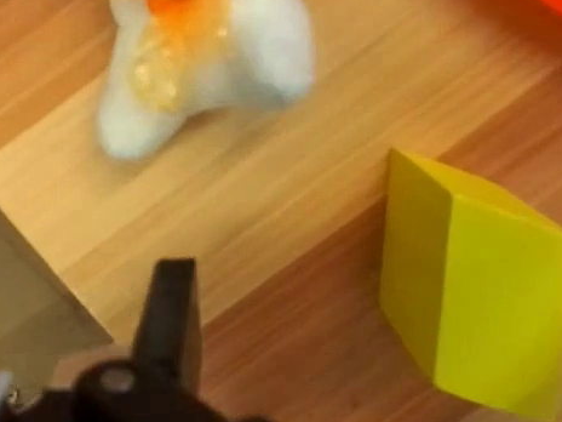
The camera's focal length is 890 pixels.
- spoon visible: No.
- point (325, 170)/the yellow block closer to camera: The yellow block.
